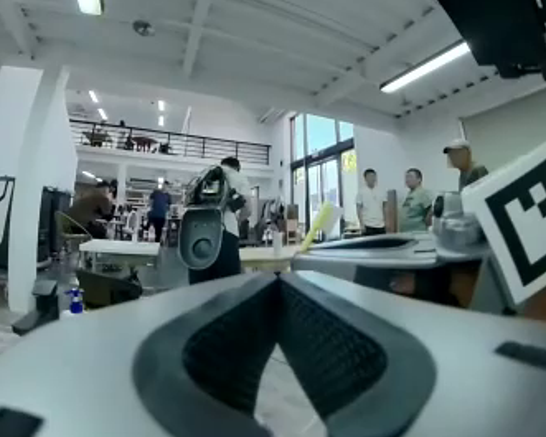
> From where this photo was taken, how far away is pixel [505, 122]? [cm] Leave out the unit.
228.2
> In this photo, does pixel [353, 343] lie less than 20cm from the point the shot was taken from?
Yes
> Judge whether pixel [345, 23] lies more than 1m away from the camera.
Yes
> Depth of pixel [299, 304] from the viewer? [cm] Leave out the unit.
9.9
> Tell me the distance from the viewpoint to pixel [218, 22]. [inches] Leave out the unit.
64.8
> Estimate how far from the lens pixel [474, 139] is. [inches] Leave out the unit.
106.0
